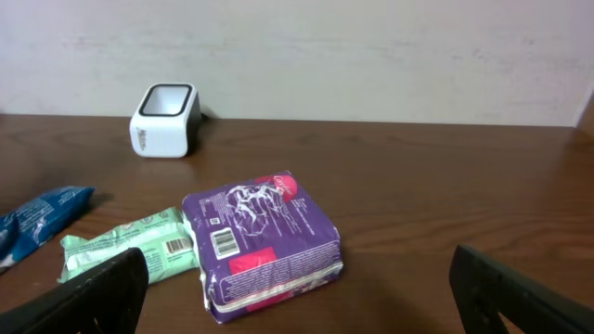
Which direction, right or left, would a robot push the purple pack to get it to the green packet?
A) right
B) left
B

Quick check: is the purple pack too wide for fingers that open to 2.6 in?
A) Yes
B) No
A

